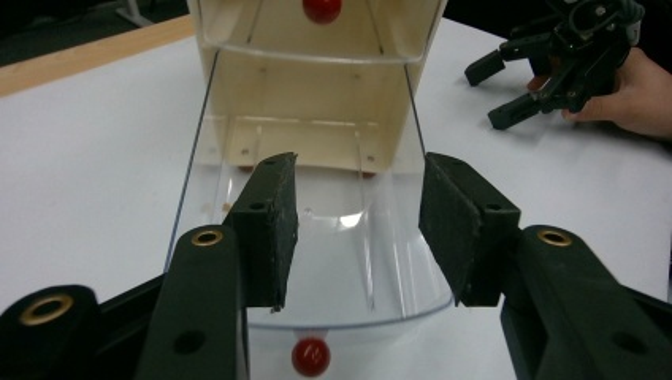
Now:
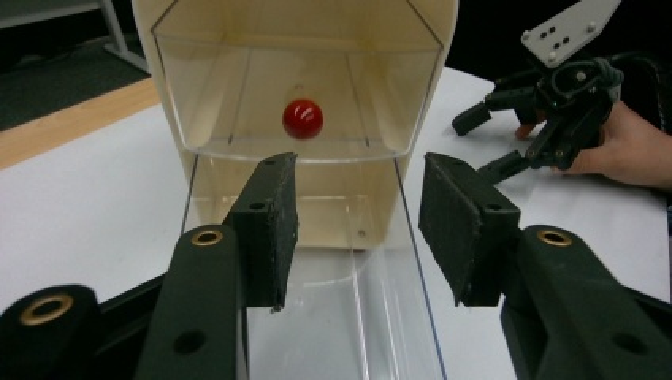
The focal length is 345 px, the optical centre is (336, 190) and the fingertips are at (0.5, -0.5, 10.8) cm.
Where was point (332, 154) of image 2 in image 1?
[346, 53]
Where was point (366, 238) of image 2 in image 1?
[375, 163]
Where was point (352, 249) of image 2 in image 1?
[361, 172]
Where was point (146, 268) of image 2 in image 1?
[156, 190]
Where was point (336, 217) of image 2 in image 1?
[346, 143]
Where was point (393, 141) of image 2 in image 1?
[406, 49]
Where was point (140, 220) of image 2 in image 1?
[152, 142]
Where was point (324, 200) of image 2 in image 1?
[334, 125]
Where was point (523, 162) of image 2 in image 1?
[534, 105]
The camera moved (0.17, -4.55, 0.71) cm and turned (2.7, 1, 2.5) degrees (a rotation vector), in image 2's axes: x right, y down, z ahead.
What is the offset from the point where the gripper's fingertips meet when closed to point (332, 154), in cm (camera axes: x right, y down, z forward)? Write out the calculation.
Same point in image 1: (346, 53)
Lens distortion: small
Corrected for the turn = (346, 53) rotated by (-2.7, -1, -2.5) degrees = (334, 71)
Disparity in y = 71 - 154 = -83 px
Pixels from centre = 71 - 190 = -119 px
Depth = (focal length * move down - pixels from centre * move ahead) / disparity = (345 * (-4.55) - (-119) * 0.71) / (-83) = (-1569.75 - (-84.49)) / (-83) = -1485.26 / (-83) = 17.9 cm
Right of the camera = (x - centre x) * depth / focal length = (332 - 336) * 17.9 / 345 = -0.2 cm
Down from the camera = (y - centre y) * depth / focal length = (154 - 190) * 17.9 / 345 = -1.9 cm
Offset = (right, down, depth) - fingertips = (-0.2, -1.9, 17.9) - (0.5, -0.5, 10.8) = (-0.7, -1.4, 7.1) cm
Is that point where the fingertips would close? no
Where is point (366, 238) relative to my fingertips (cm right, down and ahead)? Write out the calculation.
Same point in image 1: (375, 163)
Lens distortion: small
Corrected for the turn = (375, 163) rotated by (-2.7, -1, -2.5) degrees = (368, 178)
Disparity in y = 178 - 238 = -60 px
Pixels from centre = 178 - 190 = -12 px
Depth = (focal length * move down - pixels from centre * move ahead) / disparity = (345 * (-4.55) - (-12) * 0.71) / (-60) = (-1569.75 - (-8.52)) / (-60) = -1561.23 / (-60) = 26.0 cm
Right of the camera = (x - centre x) * depth / focal length = (366 - 336) * 26.0 / 345 = 2.3 cm
Down from the camera = (y - centre y) * depth / focal length = (238 - 190) * 26.0 / 345 = 3.6 cm
Offset = (right, down, depth) - fingertips = (2.3, 3.6, 26.0) - (0.5, -0.5, 10.8) = (1.8, 4.1, 15.2) cm
Is that point where the fingertips would close? no
